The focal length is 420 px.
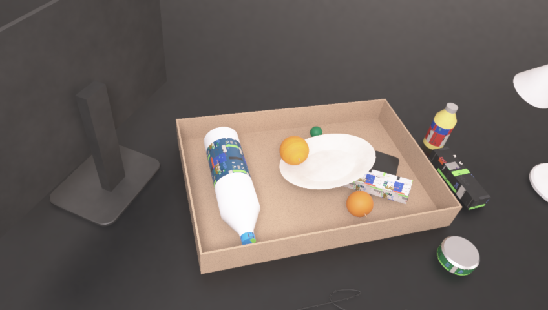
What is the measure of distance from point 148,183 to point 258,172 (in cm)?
26.8

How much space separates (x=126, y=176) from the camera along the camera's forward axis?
100.7cm

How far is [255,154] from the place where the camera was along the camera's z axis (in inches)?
43.86

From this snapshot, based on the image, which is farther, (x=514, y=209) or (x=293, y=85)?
(x=293, y=85)

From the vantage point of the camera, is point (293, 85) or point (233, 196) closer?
point (233, 196)

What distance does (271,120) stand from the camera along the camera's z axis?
1160mm

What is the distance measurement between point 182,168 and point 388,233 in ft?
1.707

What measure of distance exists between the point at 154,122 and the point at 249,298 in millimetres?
571

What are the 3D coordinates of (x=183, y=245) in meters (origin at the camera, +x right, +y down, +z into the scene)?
(-0.195, 0.195, 0.904)

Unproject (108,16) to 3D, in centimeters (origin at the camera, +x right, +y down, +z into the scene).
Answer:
(-31.3, -26.3, 79.8)

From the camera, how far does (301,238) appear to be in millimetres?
870

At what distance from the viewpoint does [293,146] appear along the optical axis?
1.013 m

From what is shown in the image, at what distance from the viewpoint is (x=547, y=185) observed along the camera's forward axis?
1.130m

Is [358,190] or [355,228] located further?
[358,190]

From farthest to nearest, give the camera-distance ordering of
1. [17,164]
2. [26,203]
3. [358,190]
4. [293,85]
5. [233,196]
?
[293,85]
[358,190]
[233,196]
[26,203]
[17,164]

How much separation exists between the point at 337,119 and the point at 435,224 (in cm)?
40.7

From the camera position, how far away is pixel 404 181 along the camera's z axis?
1.001 metres

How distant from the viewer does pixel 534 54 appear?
5.478 feet

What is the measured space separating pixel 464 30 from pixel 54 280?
1711mm

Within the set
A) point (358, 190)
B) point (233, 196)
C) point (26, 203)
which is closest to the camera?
point (26, 203)

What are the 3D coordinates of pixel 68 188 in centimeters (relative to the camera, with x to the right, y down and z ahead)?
(-47.2, 7.6, 96.5)

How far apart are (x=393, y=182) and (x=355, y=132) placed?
0.842 feet

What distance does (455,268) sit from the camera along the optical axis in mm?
910
